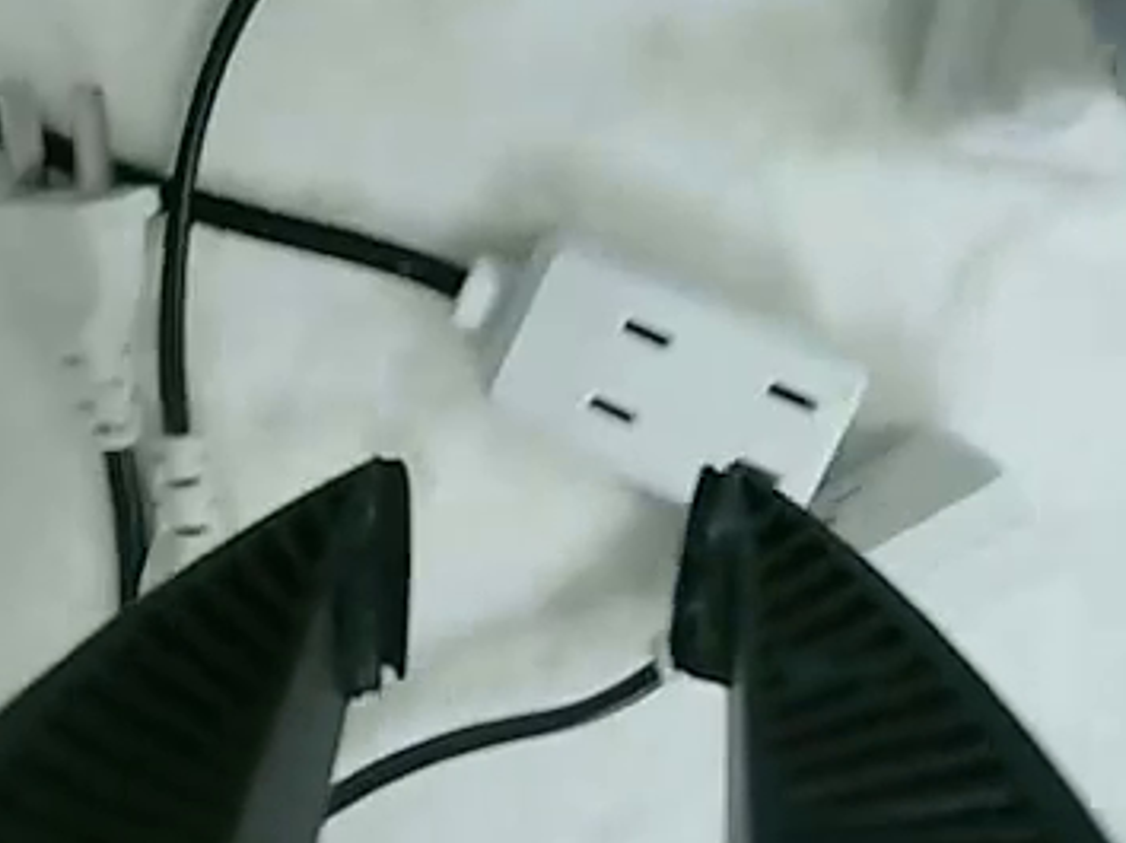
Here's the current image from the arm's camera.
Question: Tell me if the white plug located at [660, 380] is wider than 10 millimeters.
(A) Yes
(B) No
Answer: A

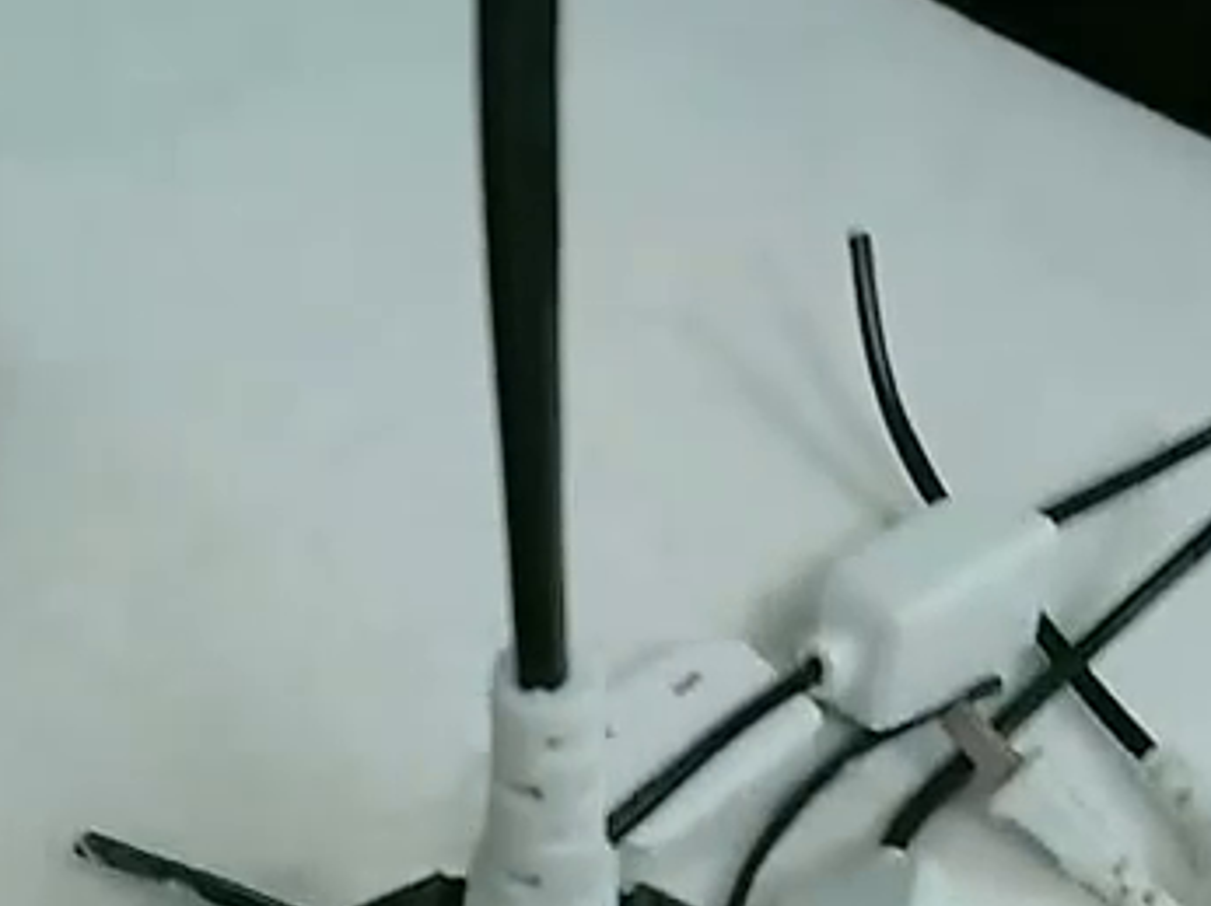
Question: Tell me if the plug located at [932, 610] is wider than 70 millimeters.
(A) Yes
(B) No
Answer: B

